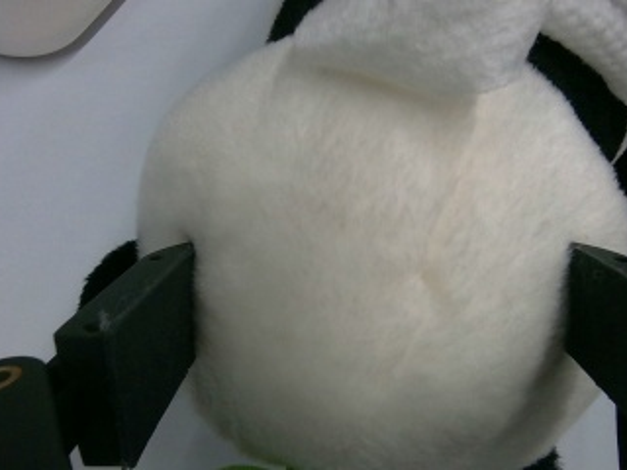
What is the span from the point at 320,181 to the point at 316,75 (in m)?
0.022

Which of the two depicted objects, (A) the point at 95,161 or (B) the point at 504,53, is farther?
(A) the point at 95,161

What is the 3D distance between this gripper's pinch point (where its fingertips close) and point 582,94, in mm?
84

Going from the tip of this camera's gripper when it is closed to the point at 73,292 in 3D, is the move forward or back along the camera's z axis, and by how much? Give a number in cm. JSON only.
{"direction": "forward", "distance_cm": 6.5}

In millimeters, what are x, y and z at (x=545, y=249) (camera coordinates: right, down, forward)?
(47, 3, 82)

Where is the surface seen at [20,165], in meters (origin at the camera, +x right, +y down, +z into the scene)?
(-0.132, -0.031, 0.200)

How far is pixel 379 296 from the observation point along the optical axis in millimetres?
79

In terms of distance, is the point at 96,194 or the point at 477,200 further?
the point at 96,194

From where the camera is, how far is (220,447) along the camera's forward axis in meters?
0.158

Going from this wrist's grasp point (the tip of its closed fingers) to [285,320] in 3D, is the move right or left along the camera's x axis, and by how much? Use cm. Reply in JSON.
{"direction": "left", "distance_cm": 2.3}

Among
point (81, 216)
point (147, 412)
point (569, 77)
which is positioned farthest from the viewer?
point (81, 216)

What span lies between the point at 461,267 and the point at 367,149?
2.9 cm

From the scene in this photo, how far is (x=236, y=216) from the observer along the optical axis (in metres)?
0.087

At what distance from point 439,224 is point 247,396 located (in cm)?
5.4

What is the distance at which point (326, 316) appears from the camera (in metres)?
0.081

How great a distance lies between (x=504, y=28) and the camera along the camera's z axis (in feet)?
0.291

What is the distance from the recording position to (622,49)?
0.370 feet

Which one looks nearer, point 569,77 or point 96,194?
point 569,77

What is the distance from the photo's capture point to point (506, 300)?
80 mm

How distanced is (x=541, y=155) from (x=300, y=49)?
0.053m

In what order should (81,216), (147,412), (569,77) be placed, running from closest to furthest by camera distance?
1. (147,412)
2. (569,77)
3. (81,216)

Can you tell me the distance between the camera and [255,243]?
0.085 m

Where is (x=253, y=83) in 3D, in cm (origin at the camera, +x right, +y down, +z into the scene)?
(-1.2, -3.2, 9.0)

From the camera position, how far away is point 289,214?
82 millimetres

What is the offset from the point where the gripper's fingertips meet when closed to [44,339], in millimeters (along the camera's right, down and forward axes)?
(-120, 33, 56)

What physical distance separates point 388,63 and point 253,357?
0.065 meters

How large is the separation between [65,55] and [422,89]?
0.720 ft
